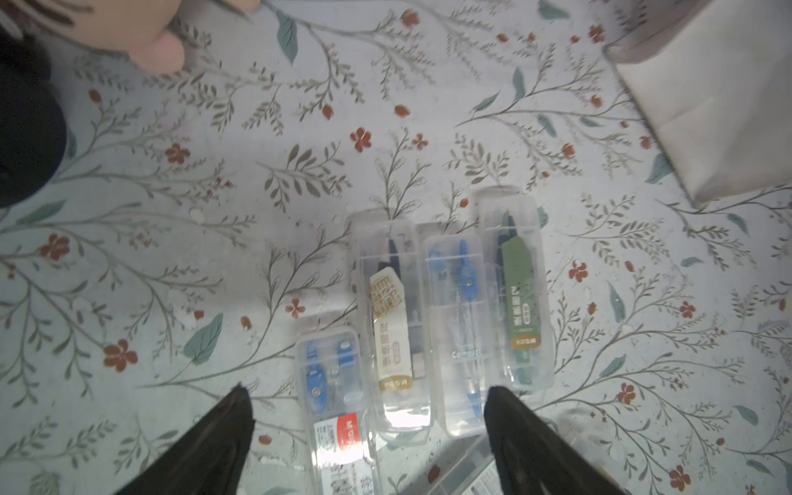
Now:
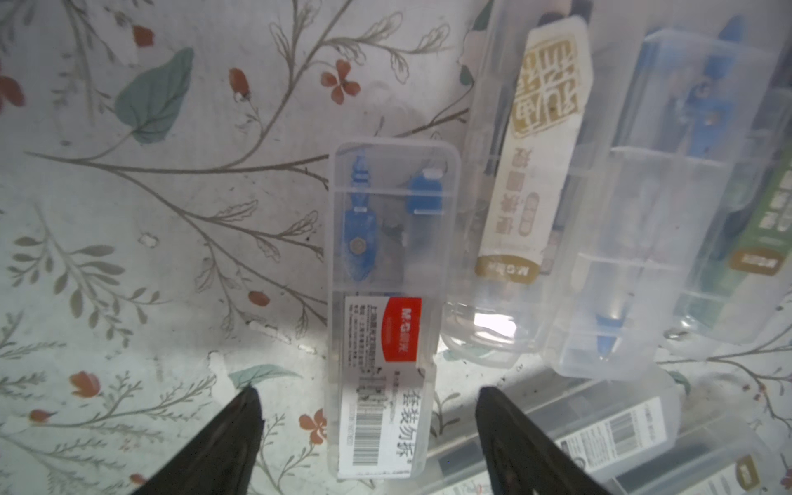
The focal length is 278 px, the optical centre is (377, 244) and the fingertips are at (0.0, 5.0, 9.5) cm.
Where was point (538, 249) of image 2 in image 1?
[407, 368]
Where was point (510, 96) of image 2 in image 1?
[370, 303]
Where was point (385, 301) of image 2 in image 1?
[336, 420]
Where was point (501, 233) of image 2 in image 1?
[386, 365]
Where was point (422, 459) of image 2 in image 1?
out of view
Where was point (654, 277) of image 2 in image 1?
[484, 363]
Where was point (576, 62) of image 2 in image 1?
[394, 283]
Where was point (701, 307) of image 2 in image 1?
[519, 373]
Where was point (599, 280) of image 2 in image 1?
[459, 371]
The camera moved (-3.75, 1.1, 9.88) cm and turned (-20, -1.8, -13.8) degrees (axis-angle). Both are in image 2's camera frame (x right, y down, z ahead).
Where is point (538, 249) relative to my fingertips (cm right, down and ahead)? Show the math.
In image 1: (407, 368)
Lens distortion: small
Without the rotation = (407, 368) rotated by (20, 1.8, 13.8) degrees = (396, 269)
Shift in x = 396 − 538 = -142 px
Pixels from centre = 396 − 377 = 19 px
Depth = (focal length × move right − pixels from centre × move ahead) / shift = (278 × (-3.75) − 19 × 9.88) / (-142) = (-1042.5 − 187.72) / (-142) = -1230.22 / (-142) = 8.7 cm
Right of the camera = (x − centre x) × depth / focal length = (538 − 377) × 8.7 / 278 = 5.0 cm
Down from the camera = (y − centre y) × depth / focal length = (249 − 244) × 8.7 / 278 = 0.2 cm
From the fingertips = (right, down, depth) − fingertips = (5.0, 0.2, 8.7) − (0.0, 5.0, 9.5) = (5.0, -4.8, -0.8) cm
If I closed now, would that point be between the fingertips? no
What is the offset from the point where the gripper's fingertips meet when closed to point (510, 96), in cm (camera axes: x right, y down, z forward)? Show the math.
In image 1: (370, 303)
Lens distortion: small
Without the rotation = (370, 303) rotated by (20, 1.8, 13.8) degrees = (377, 203)
Shift in x = 377 − 510 = -133 px
Pixels from centre = 377 − 377 = 0 px
Depth = (focal length × move right − pixels from centre × move ahead) / shift = (278 × (-3.75) − 0 × 9.88) / (-133) = (-1042.5 − 0) / (-133) = -1042.5 / (-133) = 7.8 cm
Right of the camera ≈ 3.8 cm
Down from the camera ≈ -3.9 cm
From the fingertips = (right, down, depth) − fingertips = (3.8, -3.9, 7.8) − (0.0, 5.0, 9.5) = (3.8, -8.9, -1.7) cm
If I closed now, would that point be between the fingertips? no
